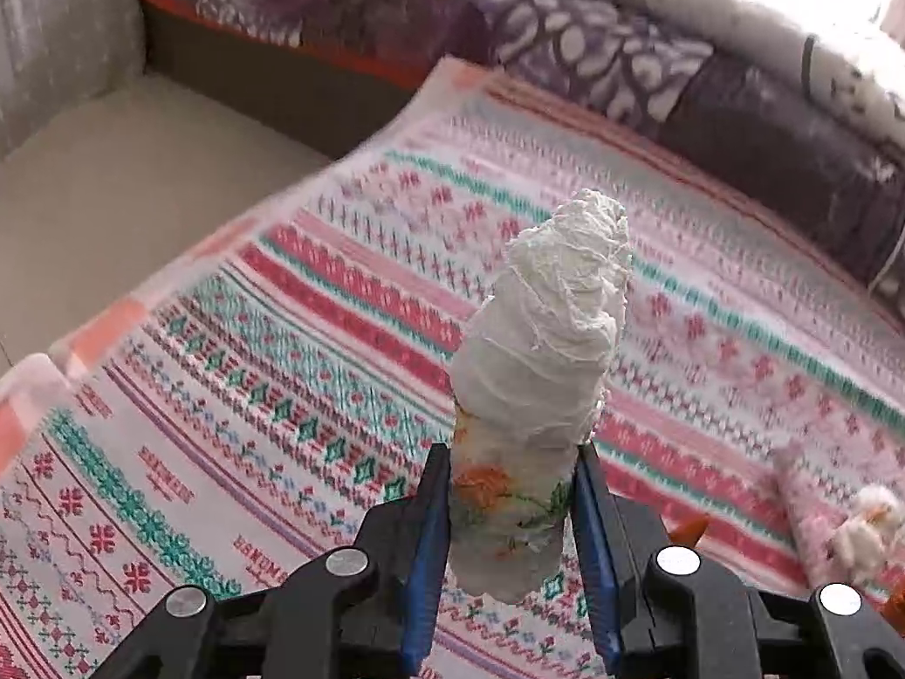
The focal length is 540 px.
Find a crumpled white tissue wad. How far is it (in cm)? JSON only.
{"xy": [541, 363], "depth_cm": 9.2}
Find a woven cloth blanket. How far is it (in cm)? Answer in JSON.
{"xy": [314, 380], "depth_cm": 27.6}
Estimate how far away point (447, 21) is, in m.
0.545
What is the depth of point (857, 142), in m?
0.462
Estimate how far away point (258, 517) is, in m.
0.225
